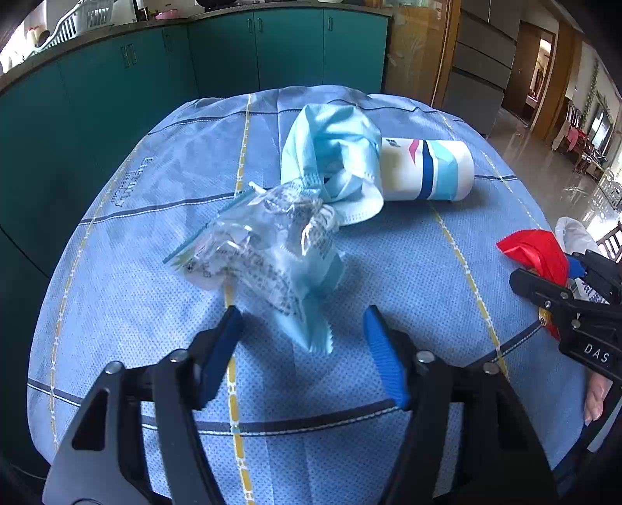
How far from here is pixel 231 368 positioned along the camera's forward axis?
0.343ft

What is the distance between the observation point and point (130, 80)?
1.784 ft

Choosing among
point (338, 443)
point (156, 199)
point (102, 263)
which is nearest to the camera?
point (338, 443)

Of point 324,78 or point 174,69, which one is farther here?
point 324,78

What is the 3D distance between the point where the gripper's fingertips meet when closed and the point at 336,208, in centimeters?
6.4

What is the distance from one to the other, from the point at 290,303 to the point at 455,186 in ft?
0.455

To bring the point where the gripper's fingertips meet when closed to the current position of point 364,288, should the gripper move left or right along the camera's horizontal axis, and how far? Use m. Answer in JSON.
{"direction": "right", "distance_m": 0.037}

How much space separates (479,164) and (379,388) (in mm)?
281

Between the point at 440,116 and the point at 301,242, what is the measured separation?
356 mm

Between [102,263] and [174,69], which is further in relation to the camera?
[174,69]

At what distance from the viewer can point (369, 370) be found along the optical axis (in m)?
0.104

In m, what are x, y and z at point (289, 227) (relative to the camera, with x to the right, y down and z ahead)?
(-0.006, -0.010, 0.108)

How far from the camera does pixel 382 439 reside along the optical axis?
82mm

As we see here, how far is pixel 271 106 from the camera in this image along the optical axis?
0.283 metres

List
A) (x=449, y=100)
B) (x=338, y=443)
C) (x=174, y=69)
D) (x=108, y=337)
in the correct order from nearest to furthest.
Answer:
1. (x=338, y=443)
2. (x=108, y=337)
3. (x=174, y=69)
4. (x=449, y=100)

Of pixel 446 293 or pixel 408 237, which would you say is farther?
pixel 408 237

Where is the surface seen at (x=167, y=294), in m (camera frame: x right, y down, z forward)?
(-0.083, 0.027, 0.129)

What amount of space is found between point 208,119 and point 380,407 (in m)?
0.344

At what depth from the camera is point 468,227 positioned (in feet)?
0.522

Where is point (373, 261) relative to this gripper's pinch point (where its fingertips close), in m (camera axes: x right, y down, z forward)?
(0.045, -0.027, 0.012)

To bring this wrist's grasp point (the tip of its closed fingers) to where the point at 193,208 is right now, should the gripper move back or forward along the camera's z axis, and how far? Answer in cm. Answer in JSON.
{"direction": "forward", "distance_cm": 4.2}

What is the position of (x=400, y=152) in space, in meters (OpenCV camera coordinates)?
(0.066, -0.065, 0.140)

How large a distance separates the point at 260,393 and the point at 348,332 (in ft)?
0.177

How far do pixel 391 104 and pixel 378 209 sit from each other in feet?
0.931

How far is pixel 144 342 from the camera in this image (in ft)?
0.358

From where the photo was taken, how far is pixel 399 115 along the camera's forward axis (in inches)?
11.13

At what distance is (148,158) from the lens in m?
0.227
